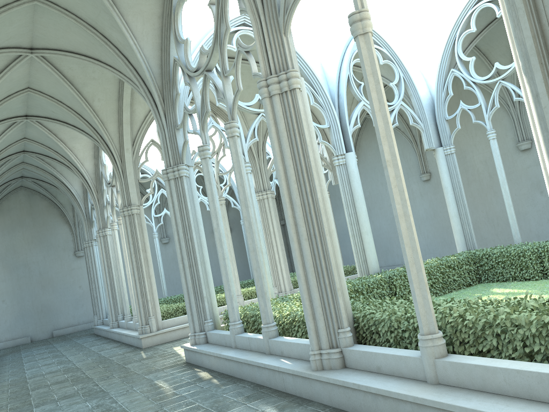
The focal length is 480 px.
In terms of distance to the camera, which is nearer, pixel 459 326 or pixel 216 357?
pixel 459 326

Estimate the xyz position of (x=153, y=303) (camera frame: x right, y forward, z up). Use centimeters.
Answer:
(-353, 1383, -283)

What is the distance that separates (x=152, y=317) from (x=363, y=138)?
47.3 ft

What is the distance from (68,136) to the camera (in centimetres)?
1682

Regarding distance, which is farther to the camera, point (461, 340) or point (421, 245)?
point (421, 245)

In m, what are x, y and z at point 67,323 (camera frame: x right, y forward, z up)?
(-10.52, 24.20, -5.99)

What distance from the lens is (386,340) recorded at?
5.71 meters

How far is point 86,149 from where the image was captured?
17449 mm

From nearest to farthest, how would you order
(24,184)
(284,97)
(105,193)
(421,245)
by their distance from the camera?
1. (284,97)
2. (105,193)
3. (421,245)
4. (24,184)

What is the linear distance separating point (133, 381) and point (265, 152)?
382 inches

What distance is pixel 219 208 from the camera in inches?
345

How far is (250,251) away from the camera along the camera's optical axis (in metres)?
7.48

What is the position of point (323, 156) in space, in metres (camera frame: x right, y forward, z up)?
(1.84, 18.04, 1.86)

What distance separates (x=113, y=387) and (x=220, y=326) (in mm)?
2353

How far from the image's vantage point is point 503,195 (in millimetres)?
12876

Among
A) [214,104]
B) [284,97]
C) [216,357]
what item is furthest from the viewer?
[214,104]

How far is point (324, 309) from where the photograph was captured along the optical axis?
5.79 metres

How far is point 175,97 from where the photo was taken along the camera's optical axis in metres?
9.93

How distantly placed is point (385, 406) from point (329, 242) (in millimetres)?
1950

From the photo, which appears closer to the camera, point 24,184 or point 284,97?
point 284,97

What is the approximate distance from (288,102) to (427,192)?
15.9 meters

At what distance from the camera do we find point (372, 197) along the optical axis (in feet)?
77.6

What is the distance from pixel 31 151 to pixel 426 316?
1825 centimetres
